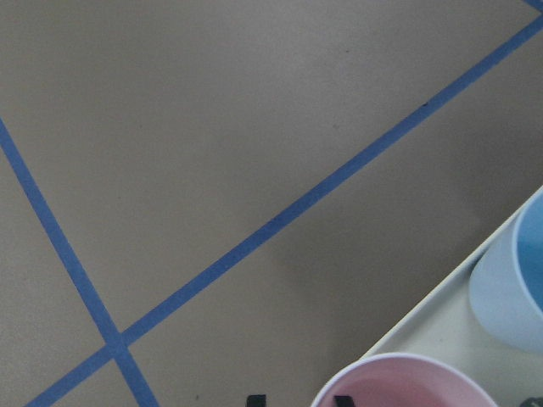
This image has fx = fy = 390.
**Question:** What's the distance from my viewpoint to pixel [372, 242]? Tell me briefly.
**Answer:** Roughly 25.1 cm from the viewpoint.

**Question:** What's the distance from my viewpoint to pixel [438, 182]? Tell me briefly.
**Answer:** Roughly 26.2 cm from the viewpoint.

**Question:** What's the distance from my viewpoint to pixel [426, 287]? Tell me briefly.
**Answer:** Roughly 23.7 cm from the viewpoint.

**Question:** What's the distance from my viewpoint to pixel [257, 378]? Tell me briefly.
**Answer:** Roughly 22.8 cm from the viewpoint.

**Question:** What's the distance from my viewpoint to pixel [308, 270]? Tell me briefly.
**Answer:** Roughly 24.9 cm from the viewpoint.

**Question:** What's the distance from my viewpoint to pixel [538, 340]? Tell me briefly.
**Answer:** Roughly 17.1 cm from the viewpoint.

